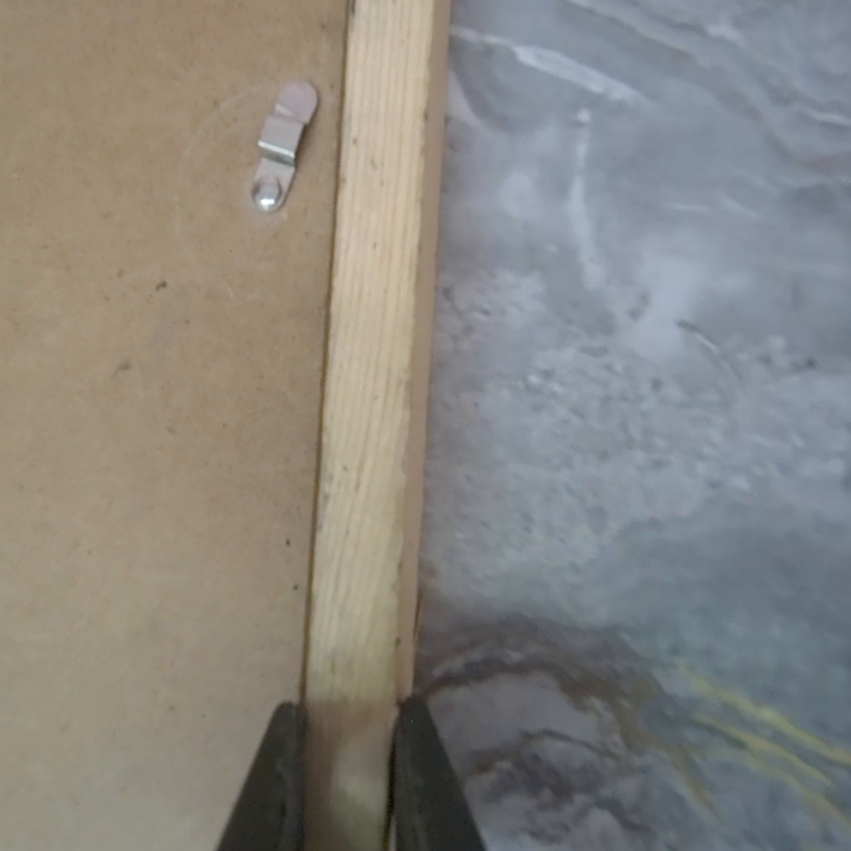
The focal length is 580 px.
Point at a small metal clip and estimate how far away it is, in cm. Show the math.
Pixel: (295, 101)
Edge pixels: (258, 209), (300, 81)
Apparent size = sqrt((300 - 258)**2 + (209 - 81)**2) = 135 px
True size ~ 2.5 cm
Distance from the camera = focal length * true size / apparent size = 580 * 2.5 / 135 = 10.7 cm
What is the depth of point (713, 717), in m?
0.093
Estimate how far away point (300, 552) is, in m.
0.102
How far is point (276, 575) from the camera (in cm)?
10.3
